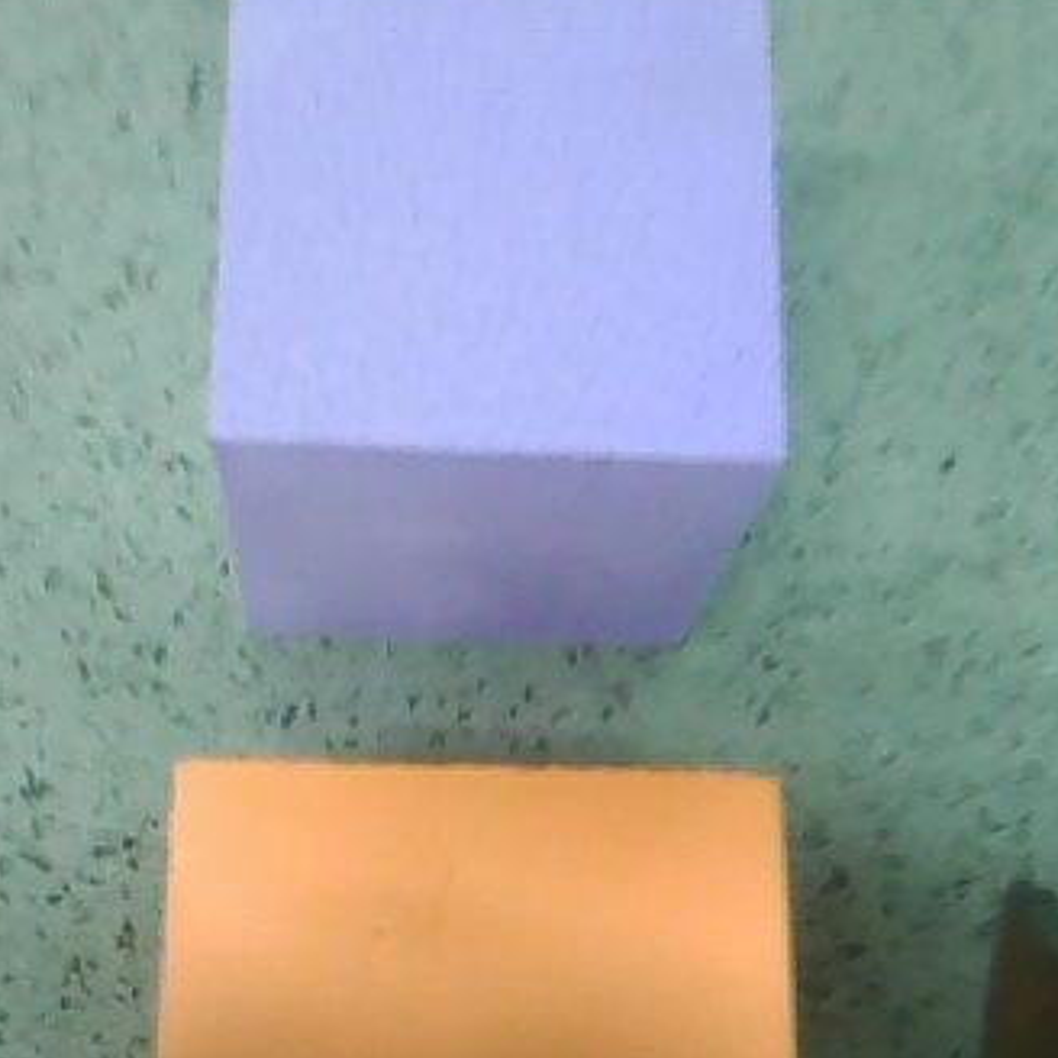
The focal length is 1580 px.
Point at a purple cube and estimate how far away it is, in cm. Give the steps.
Position in the image: (501, 343)
Edges: (222, 293), (780, 305)
Apparent size = √((780 - 222)² + (305 - 293)²) = 558 px
Physical size ≈ 6.0 cm
Distance from the camera = focal length × physical size / apparent size = 1580 × 6.0 / 558 = 17.0 cm
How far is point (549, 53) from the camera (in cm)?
17.9
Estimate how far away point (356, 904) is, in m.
0.15
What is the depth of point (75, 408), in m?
0.23
